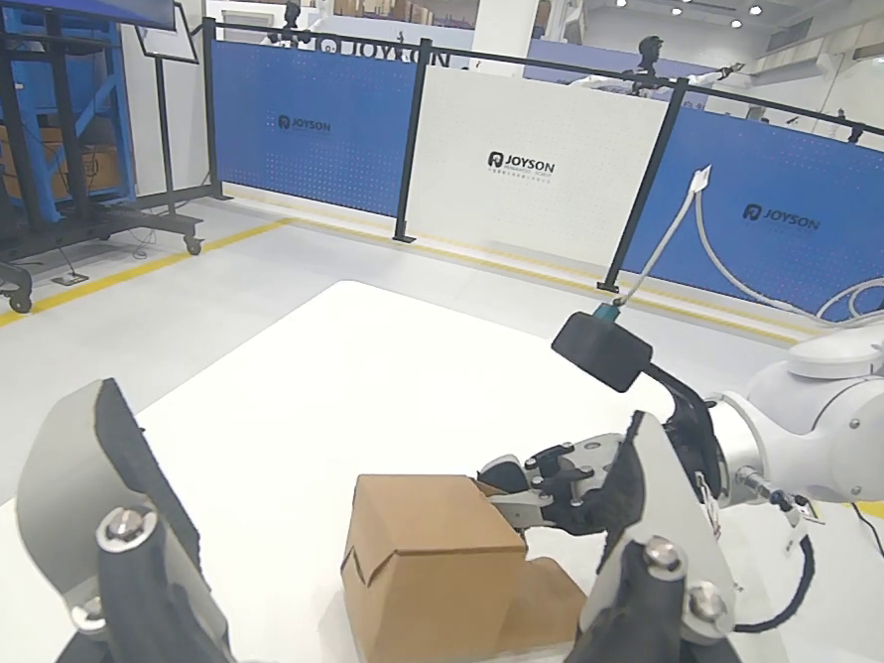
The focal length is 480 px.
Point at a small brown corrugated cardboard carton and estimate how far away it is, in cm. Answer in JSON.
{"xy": [442, 581], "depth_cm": 26.6}
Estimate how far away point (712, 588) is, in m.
0.078
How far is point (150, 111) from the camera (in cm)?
280.5
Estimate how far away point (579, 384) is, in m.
0.665
